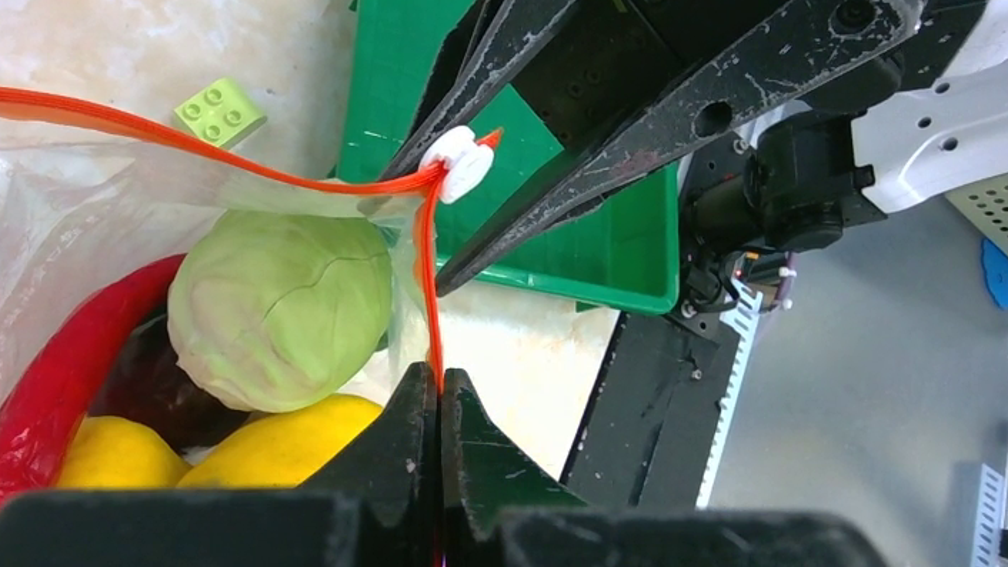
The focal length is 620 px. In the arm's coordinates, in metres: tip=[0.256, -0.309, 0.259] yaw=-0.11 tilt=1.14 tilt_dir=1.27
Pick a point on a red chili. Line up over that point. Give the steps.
Red chili: at (37, 417)
Spot straight below the gripper: (332, 411)
Offset right in the picture ≈ -0.104 m
Offset up in the picture ≈ -0.005 m
Picture right, in the arm's axes = (cos(yaw), sin(yaw)) = (cos(-0.11), sin(-0.11)) = (0.994, -0.110)
Picture up, in the arm's axes = (-sin(yaw), cos(yaw)) = (0.110, 0.994)
Move = offset right × picture right + offset up × picture up = -0.104 × (0.994, -0.110) + (-0.005) × (0.110, 0.994) = (-0.104, 0.006) m
New position = tip + move = (0.256, -0.309) + (-0.104, 0.006) = (0.152, -0.303) m
Length of the move = √((-0.104)² + 0.006²) = 0.104 m
Lined up already (within 0.02 m)? 0.104 ≥ 0.02, so no
